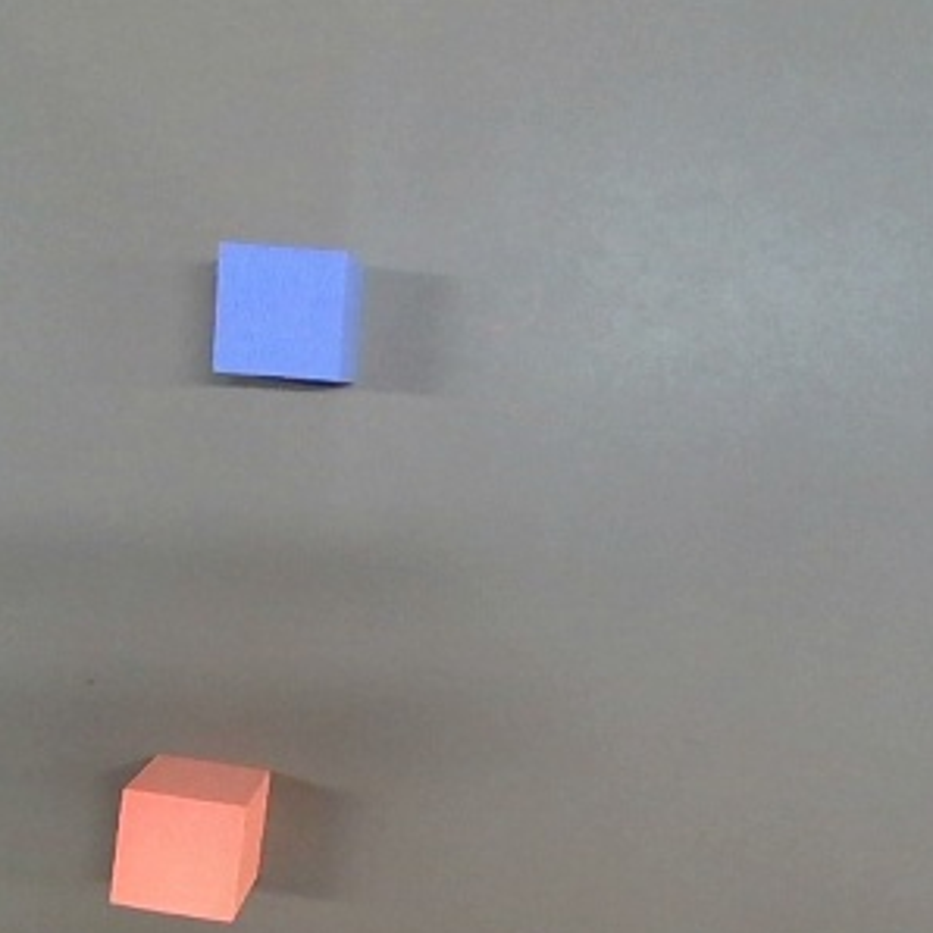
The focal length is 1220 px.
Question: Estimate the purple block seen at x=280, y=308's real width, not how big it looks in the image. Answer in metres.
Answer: 0.068 m.

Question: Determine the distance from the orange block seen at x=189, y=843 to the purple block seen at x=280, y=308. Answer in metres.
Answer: 0.264 m.

